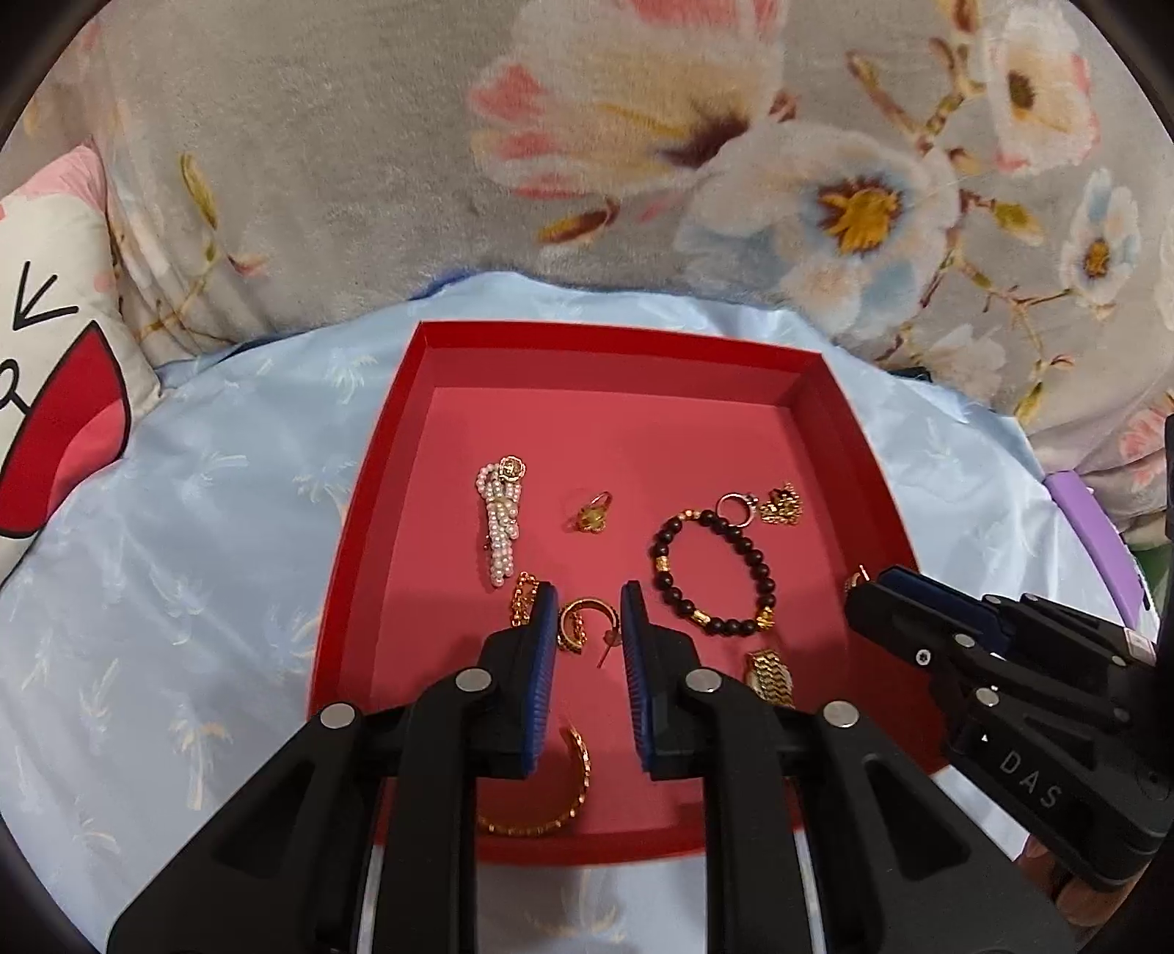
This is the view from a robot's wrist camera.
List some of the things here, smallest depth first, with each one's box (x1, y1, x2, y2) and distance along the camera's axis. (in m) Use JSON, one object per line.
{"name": "gold bangle", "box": [477, 726, 591, 838], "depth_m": 0.152}
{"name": "gold bangle", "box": [743, 649, 795, 709], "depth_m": 0.172}
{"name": "gold hoop earring", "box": [558, 597, 621, 668], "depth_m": 0.184}
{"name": "gold chain", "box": [477, 572, 591, 838], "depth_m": 0.191}
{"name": "black bead bracelet", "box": [649, 509, 776, 637], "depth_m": 0.198}
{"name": "pearl bracelet", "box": [475, 455, 525, 588], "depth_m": 0.214}
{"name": "red tray", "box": [310, 322, 944, 864], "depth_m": 0.254}

